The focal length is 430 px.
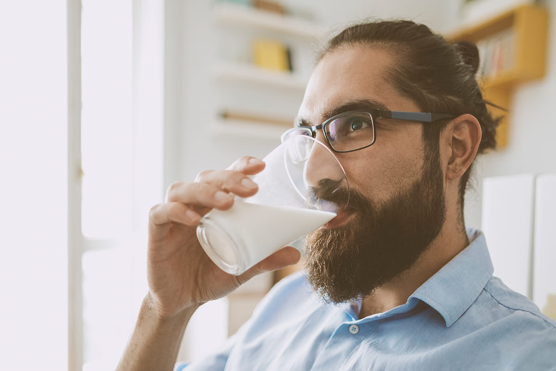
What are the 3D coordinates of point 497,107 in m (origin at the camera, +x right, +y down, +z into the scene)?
(0.71, -0.25, 1.39)

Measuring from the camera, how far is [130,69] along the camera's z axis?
250 cm

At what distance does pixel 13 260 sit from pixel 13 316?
226 mm

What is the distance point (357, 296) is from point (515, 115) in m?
2.31

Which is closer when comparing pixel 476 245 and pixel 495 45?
pixel 476 245

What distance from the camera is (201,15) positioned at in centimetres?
266

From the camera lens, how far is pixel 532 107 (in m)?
2.63

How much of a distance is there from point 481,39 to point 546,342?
2771mm

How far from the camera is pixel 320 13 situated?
3.05 m

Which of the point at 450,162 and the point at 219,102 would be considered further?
the point at 219,102

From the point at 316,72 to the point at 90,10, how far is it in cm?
165

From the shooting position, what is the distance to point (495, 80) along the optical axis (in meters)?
2.65

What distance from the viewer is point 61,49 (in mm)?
1906

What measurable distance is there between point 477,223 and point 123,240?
7.39 feet

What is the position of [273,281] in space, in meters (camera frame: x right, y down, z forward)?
(-0.03, 0.57, 2.51)

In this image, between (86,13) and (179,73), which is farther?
(179,73)

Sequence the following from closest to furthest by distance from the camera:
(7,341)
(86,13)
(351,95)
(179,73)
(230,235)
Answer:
(230,235), (351,95), (7,341), (86,13), (179,73)

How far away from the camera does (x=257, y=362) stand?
1088mm

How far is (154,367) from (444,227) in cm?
78

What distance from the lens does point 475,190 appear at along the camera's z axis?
50.5 inches

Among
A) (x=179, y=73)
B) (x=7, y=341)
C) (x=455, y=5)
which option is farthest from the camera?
(x=455, y=5)

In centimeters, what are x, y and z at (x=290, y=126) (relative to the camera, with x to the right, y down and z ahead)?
(8, -40, 291)

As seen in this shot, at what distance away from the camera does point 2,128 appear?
167 cm
